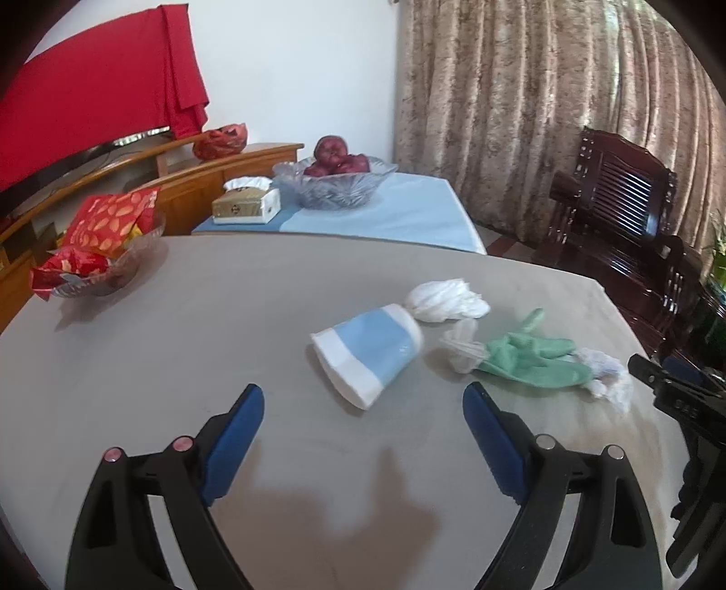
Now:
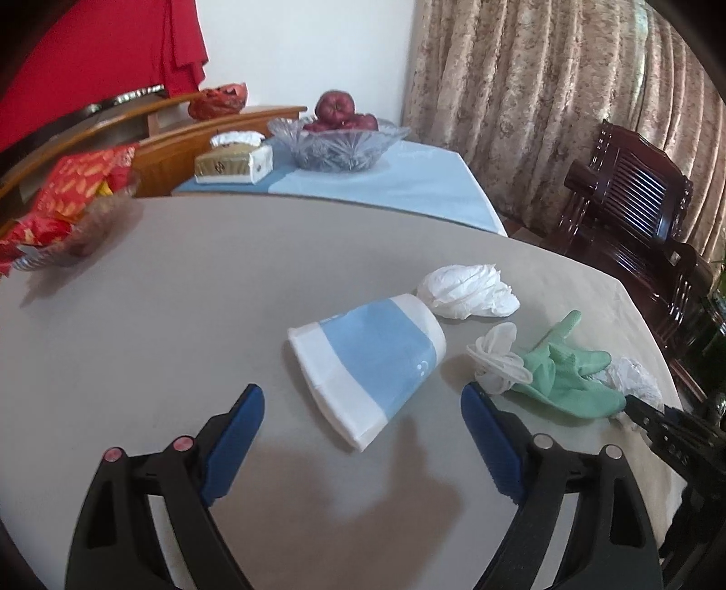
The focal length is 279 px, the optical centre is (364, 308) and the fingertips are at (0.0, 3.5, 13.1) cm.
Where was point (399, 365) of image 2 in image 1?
[388, 349]
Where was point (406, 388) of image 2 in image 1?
[395, 365]
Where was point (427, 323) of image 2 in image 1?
[408, 323]
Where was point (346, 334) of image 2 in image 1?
[352, 332]
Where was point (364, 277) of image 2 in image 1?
[363, 297]
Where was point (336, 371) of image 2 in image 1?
[346, 357]
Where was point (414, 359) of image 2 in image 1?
[399, 346]
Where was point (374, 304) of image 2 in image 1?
[370, 312]
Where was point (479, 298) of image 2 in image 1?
[451, 305]
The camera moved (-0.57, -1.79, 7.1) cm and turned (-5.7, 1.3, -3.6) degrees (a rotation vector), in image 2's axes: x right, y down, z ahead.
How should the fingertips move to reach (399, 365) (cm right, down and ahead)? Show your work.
In image 1: (388, 349)
Lens distortion: small
With the camera's turn undone = (388, 349) rotated by (5.7, -1.3, 3.6) degrees = (380, 322)
Disparity in y = 322 - 365 = -43 px
Pixels from centre = 322 - 308 = 14 px
Depth = (focal length * move down - pixels from centre * move ahead) / disparity = (279 * (-1.79) - 14 * 7.1) / (-43) = (-499.41 - 99.4) / (-43) = -598.81 / (-43) = 13.9 cm
Right of the camera = (x - centre x) * depth / focal length = (399 - 364) * 13.9 / 279 = 1.7 cm
Down from the camera = (y - centre y) * depth / focal length = (365 - 308) * 13.9 / 279 = 2.8 cm
Offset = (right, down, depth) - fingertips = (1.7, 2.8, 13.9) - (0.0, 3.5, 13.1) = (1.7, -0.7, 0.8) cm
Would closing now pinch that exact spot? maybe
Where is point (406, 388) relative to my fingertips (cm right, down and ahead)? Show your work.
In image 1: (395, 365)
Lens distortion: small
With the camera's turn undone = (395, 365) rotated by (5.7, -1.3, 3.6) degrees = (385, 338)
Disparity in y = 338 - 388 = -50 px
Pixels from centre = 338 - 308 = 30 px
Depth = (focal length * move down - pixels from centre * move ahead) / disparity = (279 * (-1.79) - 30 * 7.1) / (-50) = (-499.41 - 213) / (-50) = -712.41 / (-50) = 14.2 cm
Right of the camera = (x - centre x) * depth / focal length = (406 - 364) * 14.2 / 279 = 2.1 cm
Down from the camera = (y - centre y) * depth / focal length = (388 - 308) * 14.2 / 279 = 4.1 cm
Offset = (right, down, depth) - fingertips = (2.1, 4.1, 14.2) - (0.0, 3.5, 13.1) = (2.1, 0.6, 1.1) cm
Would closing now pinch that exact spot? maybe
